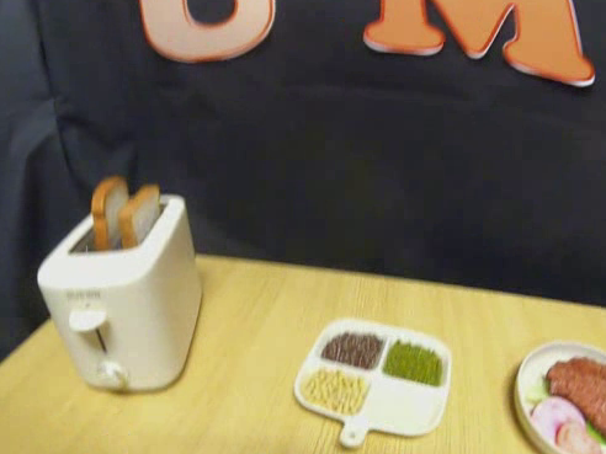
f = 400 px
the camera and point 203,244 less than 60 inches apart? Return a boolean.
true
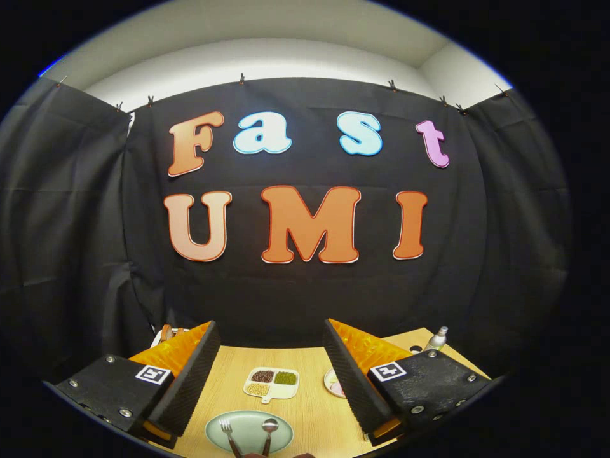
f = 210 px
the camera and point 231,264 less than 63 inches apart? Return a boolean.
true
